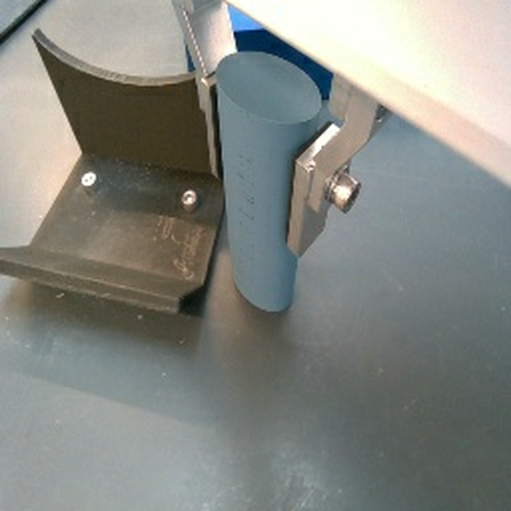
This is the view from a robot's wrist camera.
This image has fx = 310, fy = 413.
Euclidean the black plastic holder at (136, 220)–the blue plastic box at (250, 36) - 5.3 inches
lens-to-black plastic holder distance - 8.2 inches
